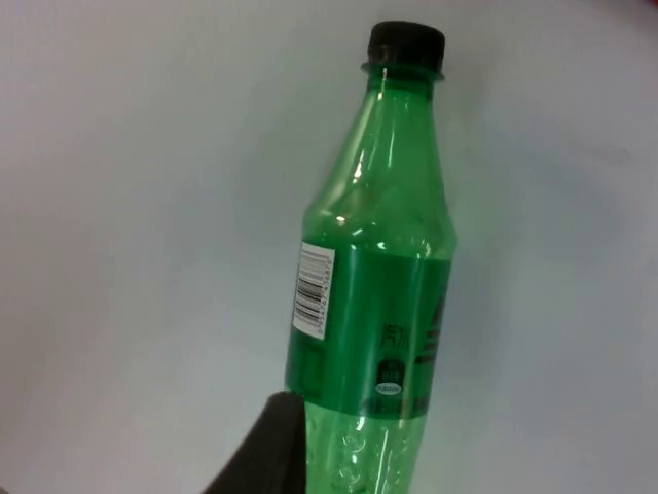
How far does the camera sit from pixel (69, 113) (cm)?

28.1cm

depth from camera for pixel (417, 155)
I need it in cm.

24.2cm

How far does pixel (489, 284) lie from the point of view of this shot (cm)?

28.4cm

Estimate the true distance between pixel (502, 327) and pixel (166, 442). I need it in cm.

16.5cm

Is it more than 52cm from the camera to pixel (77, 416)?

no

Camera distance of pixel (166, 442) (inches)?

11.7in

